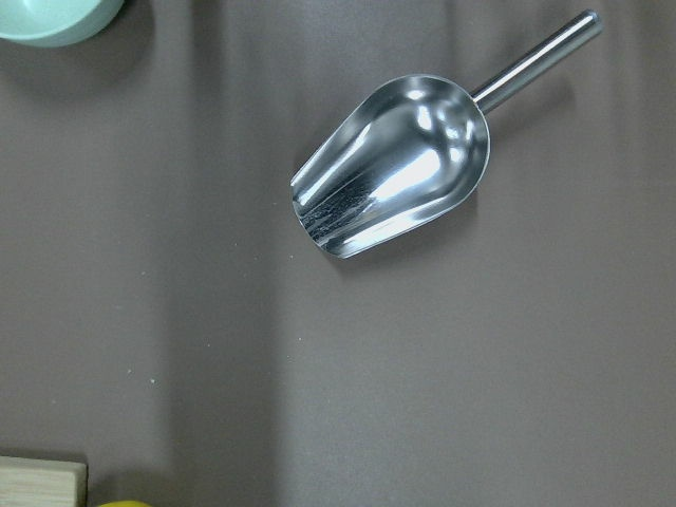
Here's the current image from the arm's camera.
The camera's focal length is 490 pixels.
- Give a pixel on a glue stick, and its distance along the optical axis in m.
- No glue stick visible.
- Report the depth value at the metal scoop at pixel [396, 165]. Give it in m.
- 0.345 m.
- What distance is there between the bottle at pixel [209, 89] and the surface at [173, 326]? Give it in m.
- No bottle visible.
